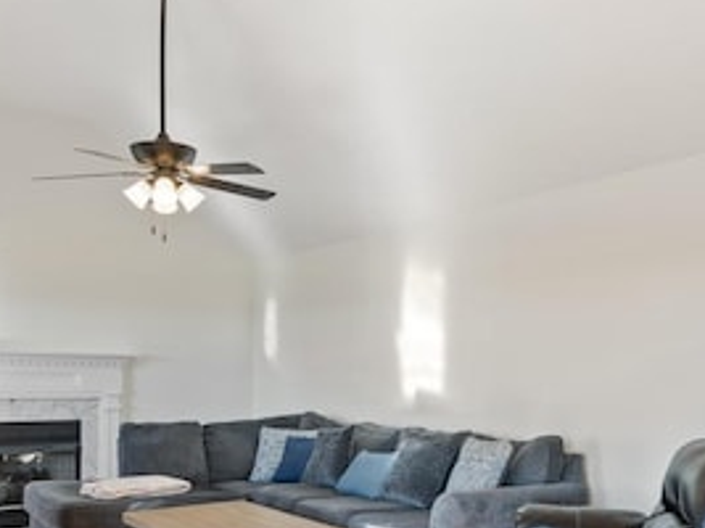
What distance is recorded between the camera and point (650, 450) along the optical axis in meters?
4.07

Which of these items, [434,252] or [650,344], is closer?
[650,344]

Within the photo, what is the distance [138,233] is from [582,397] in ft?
13.6

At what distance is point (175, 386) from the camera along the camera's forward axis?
23.7 ft

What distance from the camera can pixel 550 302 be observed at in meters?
4.78

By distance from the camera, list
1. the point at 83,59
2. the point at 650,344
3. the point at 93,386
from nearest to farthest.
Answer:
the point at 650,344 < the point at 83,59 < the point at 93,386

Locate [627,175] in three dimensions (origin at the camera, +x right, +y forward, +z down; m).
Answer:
(1.53, 4.40, -0.48)

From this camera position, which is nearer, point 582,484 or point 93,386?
point 582,484

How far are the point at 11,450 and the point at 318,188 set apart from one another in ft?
10.1

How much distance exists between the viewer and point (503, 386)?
5.05 m

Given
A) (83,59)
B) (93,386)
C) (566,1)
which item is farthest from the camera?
(93,386)

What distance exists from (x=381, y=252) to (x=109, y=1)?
2579 mm

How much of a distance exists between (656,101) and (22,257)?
489cm

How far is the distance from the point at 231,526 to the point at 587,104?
2773mm

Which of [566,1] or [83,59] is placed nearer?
[566,1]

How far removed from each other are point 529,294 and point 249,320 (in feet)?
11.1

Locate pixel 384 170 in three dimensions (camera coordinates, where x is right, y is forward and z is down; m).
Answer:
(0.24, 5.53, -0.60)

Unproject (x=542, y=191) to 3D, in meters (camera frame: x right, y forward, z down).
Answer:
(1.17, 4.91, -0.43)

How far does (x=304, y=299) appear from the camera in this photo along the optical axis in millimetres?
7112

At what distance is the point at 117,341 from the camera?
22.9 feet

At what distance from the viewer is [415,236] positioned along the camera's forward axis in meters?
5.97

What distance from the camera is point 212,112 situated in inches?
229

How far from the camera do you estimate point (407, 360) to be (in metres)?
5.94
